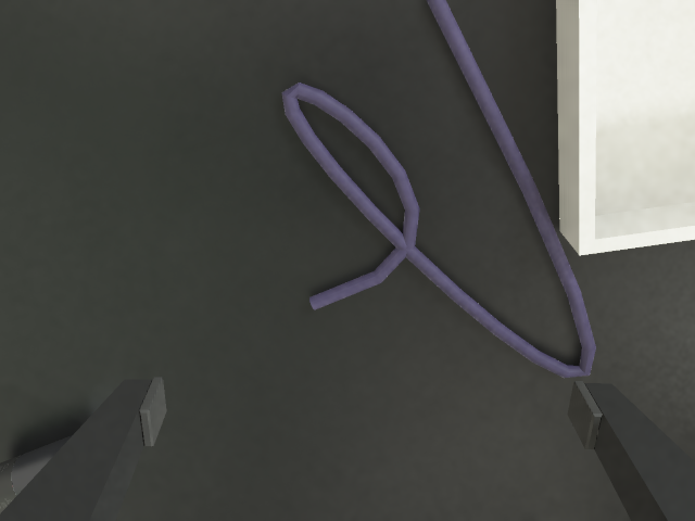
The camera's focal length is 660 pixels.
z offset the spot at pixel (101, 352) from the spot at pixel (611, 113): 4.5 cm
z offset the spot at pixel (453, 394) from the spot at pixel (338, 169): 5.2 cm
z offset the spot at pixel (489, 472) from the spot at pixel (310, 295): 4.3 cm
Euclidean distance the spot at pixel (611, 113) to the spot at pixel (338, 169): 10.6 cm
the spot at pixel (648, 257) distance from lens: 28.2 cm
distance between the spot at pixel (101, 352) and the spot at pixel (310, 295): 9.9 cm
